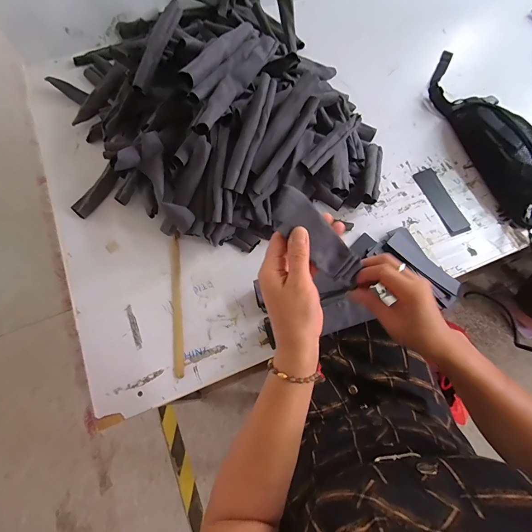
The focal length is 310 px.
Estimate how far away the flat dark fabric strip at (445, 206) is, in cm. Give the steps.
Edges: (420, 171), (462, 233)
Real size ≈ 15.6 cm
Size in pixels = sqrt((462 - 420)^2 + (233 - 171)^2) = 75 px
Distance from the camera = focal length * real size / size in pixels = 310 * 15.6 / 75 = 64.5 cm
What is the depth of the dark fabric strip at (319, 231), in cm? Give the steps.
Edges: (274, 199), (356, 280)
Real size ≈ 12.4 cm
Size in pixels = sqrt((356 - 274)^2 + (280 - 199)^2) = 115 px
Distance from the camera = focal length * real size / size in pixels = 310 * 12.4 / 115 = 33.4 cm
